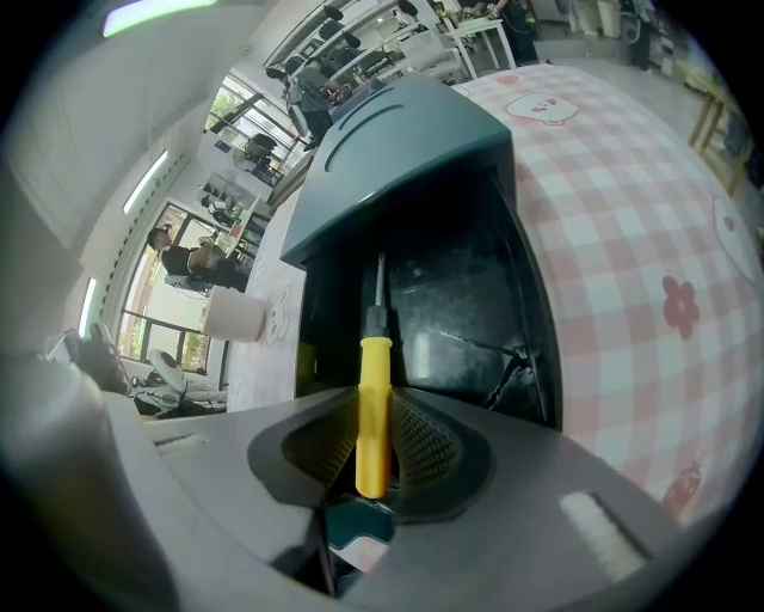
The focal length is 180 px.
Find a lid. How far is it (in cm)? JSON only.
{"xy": [394, 144], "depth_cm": 8.5}
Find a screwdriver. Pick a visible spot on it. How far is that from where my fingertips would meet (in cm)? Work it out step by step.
Where the fingertips would meet: at (365, 389), depth ~ 10.7 cm
Screwdriver: at (371, 401), depth ~ 10.0 cm
Ahead = object depth - fingertip depth = 10.0 - 10.7 = -0.7 cm
Right of the fingertips ~ 0.4 cm
Down from the fingertips ~ 0.4 cm
Distance = sqrt(ahead**2 + right**2 + down**2) = sqrt((-0.7)**2 + 0.4**2 + 0.4**2) = 0.9 cm
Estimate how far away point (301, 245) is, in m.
0.111
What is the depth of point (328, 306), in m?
0.136
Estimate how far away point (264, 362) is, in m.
0.245
